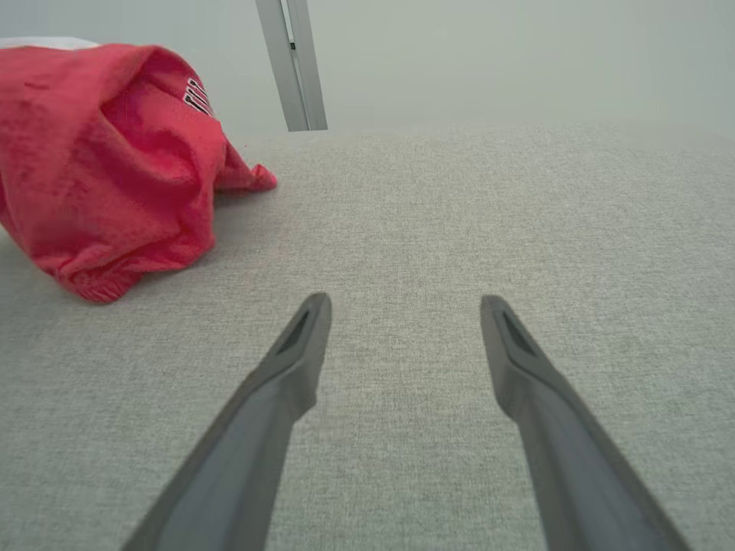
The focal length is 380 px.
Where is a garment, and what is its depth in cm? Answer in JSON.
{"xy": [94, 154], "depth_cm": 17.3}
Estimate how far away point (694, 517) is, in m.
0.129
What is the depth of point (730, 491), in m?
0.133
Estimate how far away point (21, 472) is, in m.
0.151
